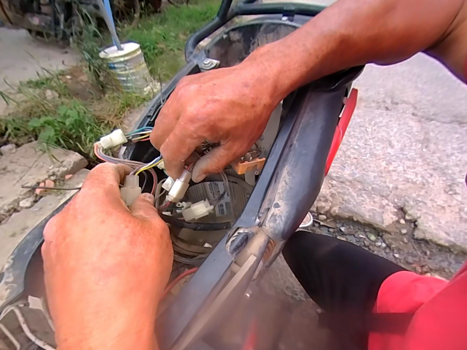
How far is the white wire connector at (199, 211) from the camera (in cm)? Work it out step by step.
Endpoints: (183, 217), (213, 205)
True size ≈ 3.9 cm
Size in the image = sqrt((213 - 183)^2 + (217 - 205)^2) = 32 px
Focal length ≈ 210 px
Distance from the camera = focal length * true size / size in the image = 210 * 3.9 / 32 = 25.6 cm
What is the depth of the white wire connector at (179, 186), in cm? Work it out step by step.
Endpoints: (189, 171), (171, 202)
True size ≈ 3.7 cm
Size in the image = sqrt((189 - 171)^2 + (202 - 171)^2) = 36 px
Distance from the camera = focal length * true size / size in the image = 210 * 3.7 / 36 = 21.6 cm
